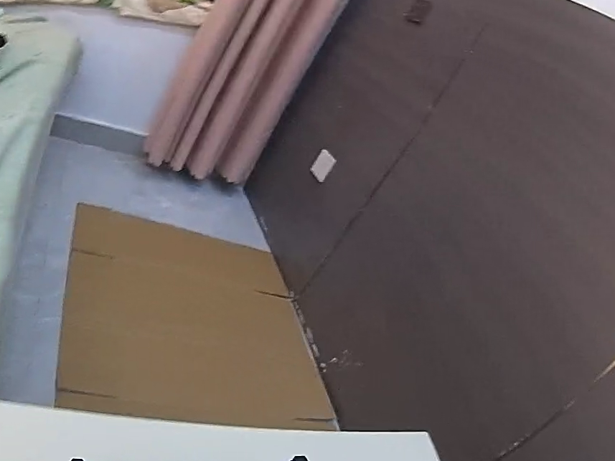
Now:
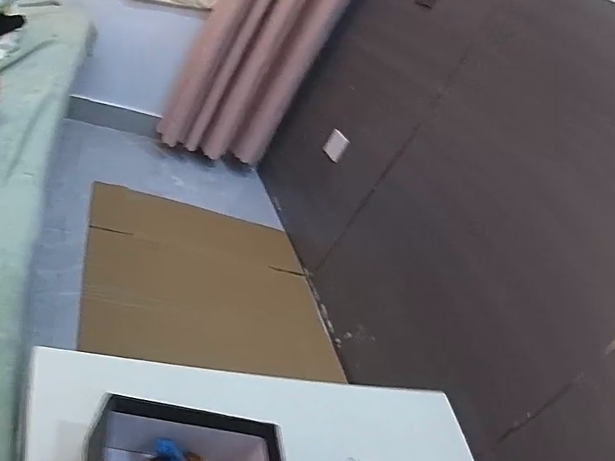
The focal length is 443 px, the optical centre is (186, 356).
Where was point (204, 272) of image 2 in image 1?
[187, 297]
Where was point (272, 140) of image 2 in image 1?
[259, 160]
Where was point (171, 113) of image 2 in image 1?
[158, 132]
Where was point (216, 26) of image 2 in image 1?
[204, 43]
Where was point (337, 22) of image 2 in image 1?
[326, 39]
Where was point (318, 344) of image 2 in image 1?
[303, 370]
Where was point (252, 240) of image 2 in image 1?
[237, 262]
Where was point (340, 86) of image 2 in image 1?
[328, 104]
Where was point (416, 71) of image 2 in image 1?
[405, 89]
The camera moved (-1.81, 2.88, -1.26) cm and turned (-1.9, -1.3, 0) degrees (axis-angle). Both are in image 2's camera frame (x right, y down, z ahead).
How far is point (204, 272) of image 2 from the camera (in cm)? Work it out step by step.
In image 1: (187, 297)
Lens distortion: small
Without the rotation = (187, 297) rotated by (1.9, 1.3, 0) degrees = (197, 282)
Disparity in y = 282 - 272 = 10 px
Pixels from centre = 282 - 356 = -74 px
Depth = (focal length * move down - pixels from centre * move ahead) / disparity = (443 * 2.88 - (-74) * (-1.26)) / 10 = (1275.84 - 93.24) / 10 = 1182.6 / 10 = 118.3 cm
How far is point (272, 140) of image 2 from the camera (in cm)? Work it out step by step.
In image 1: (259, 160)
Lens distortion: too large to triangulate
Estimated depth ≈ 167.1 cm
